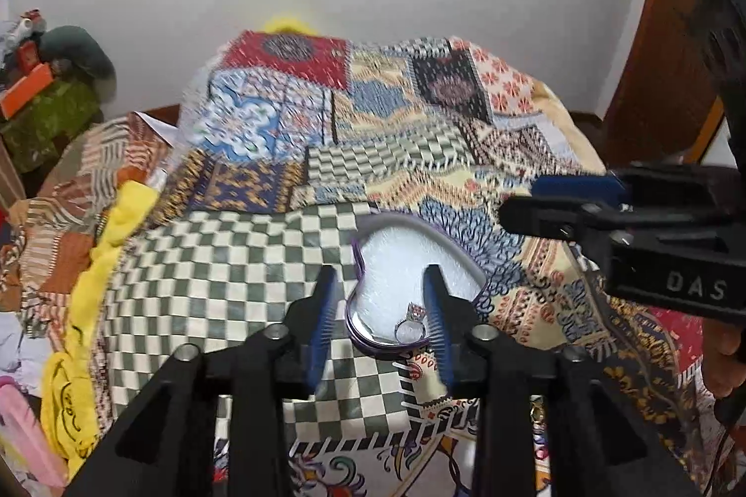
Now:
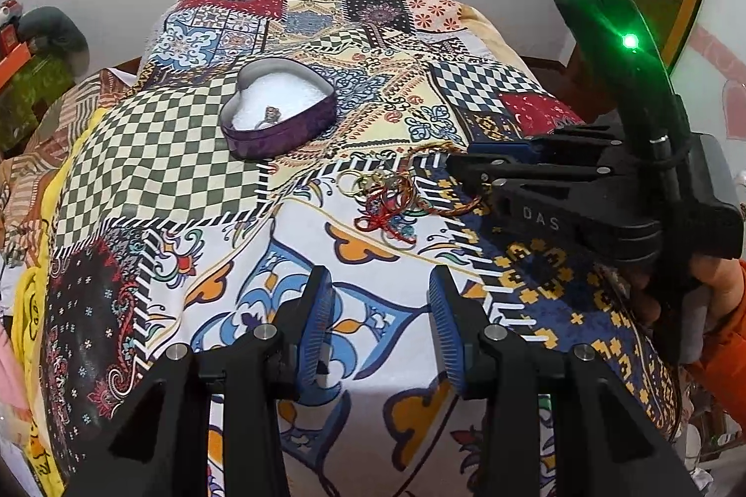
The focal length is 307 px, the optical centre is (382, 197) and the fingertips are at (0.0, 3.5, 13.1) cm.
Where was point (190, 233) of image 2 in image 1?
[336, 462]
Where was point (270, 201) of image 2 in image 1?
[428, 421]
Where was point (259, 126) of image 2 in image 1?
[399, 330]
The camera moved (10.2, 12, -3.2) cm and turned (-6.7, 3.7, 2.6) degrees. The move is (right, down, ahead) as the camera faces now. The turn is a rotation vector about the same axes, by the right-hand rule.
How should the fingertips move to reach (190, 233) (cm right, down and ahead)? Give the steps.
Same point in image 1: (336, 462)
Lens distortion: too large to triangulate
Estimated depth: about 18.0 cm
Right of the camera: about -13.2 cm
Down from the camera: about 2.5 cm
Offset = (right, down, depth) - fingertips = (-13.2, 2.5, 18.0) - (0.0, 3.5, 13.1) = (-13.2, -1.0, 4.9) cm
Between the fingers? no
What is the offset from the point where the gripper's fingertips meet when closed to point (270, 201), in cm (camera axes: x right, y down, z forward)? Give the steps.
Same point in image 1: (428, 421)
Lens distortion: too large to triangulate
Estimated depth: about 20.4 cm
Right of the camera: about -7.8 cm
Down from the camera: about 0.2 cm
Offset = (right, down, depth) - fingertips = (-7.8, 0.2, 20.4) - (0.0, 3.5, 13.1) = (-7.8, -3.3, 7.3) cm
Between the fingers? no
